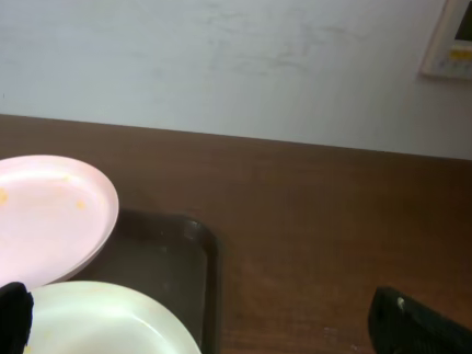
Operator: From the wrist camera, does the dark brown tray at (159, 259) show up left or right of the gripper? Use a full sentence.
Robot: To bring the tool in line with the dark brown tray at (159, 259), nudge it left.
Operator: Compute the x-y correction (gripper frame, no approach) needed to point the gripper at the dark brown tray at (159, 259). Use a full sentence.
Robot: It's 1.6 inches to the left and 5.9 inches down in the gripper's frame.
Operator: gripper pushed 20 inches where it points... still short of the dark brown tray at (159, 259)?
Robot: No.
